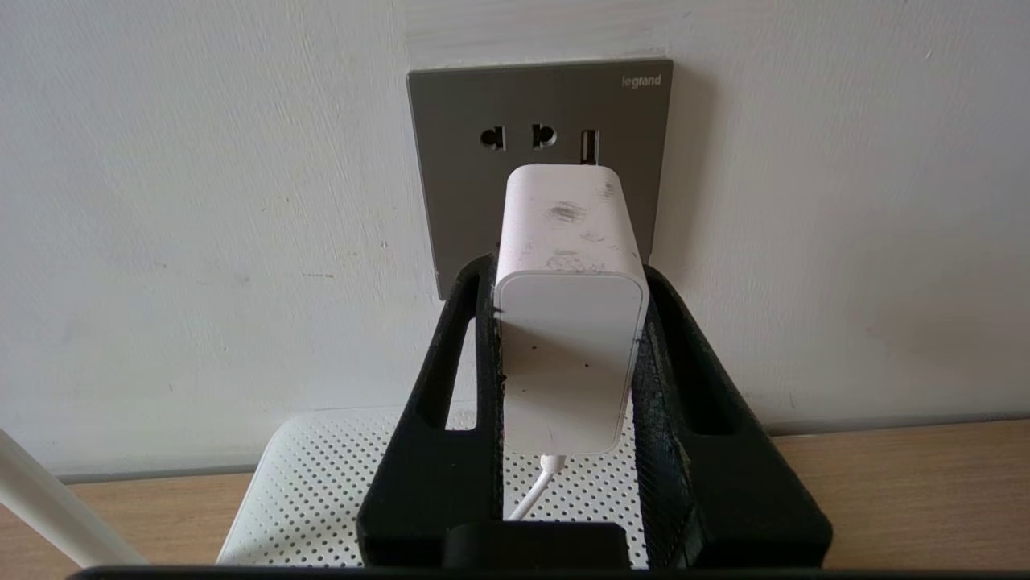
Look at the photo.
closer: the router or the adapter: the adapter
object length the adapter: 7.1cm
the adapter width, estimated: 2.9cm
